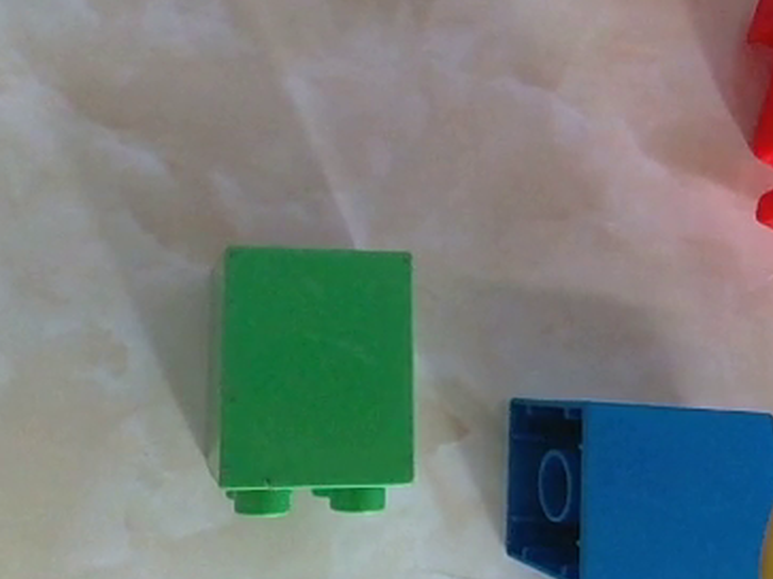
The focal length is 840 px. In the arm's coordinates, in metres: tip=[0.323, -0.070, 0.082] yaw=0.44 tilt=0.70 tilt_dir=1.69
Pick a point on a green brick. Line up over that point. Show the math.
Green brick: at (318, 377)
Going straight down, the gripper lands at: (281, 490)
Gap right in the image ≈ 0.006 m
Gap up in the image ≈ 0.017 m
Image right, in the arm's axes = (cos(yaw), sin(yaw)) = (cos(0.44), sin(0.44)) = (0.905, 0.426)
Image up, in the arm's axes = (-sin(yaw), cos(yaw)) = (-0.426, 0.905)
Move = gap right · image right + gap up · image up = 0.006 · (0.905, 0.426) + 0.017 · (-0.426, 0.905) = (-0.002, 0.018) m
Target = tip + move = (0.323, -0.070) + (-0.002, 0.018) = (0.321, -0.052) m
Length of the move = √((-0.002)² + 0.018²) = 0.018 m
Lined up before the move (within 0.02 m)? 0.018 < 0.02, so yes
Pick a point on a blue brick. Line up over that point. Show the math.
Blue brick: at (642, 497)
Going straight down, the gripper lands at: (281, 490)
Gap right in the image ≈ 0.063 m
Gap up in the image ≈ -0.003 m
Image right, in the arm's axes = (cos(yaw), sin(yaw)) = (cos(0.44), sin(0.44)) = (0.905, 0.426)
Image up, in the arm's axes = (-sin(yaw), cos(yaw)) = (-0.426, 0.905)
Move = gap right · image right + gap up · image up = 0.063 · (0.905, 0.426) + (-0.003) · (-0.426, 0.905) = (0.058, 0.024) m
Target = tip + move = (0.323, -0.070) + (0.058, 0.024) = (0.381, -0.046) m
Length of the move = √(0.058² + 0.024²) = 0.063 m
Lined up before the move (within 0.02 m)? 0.063 ≥ 0.02, so no
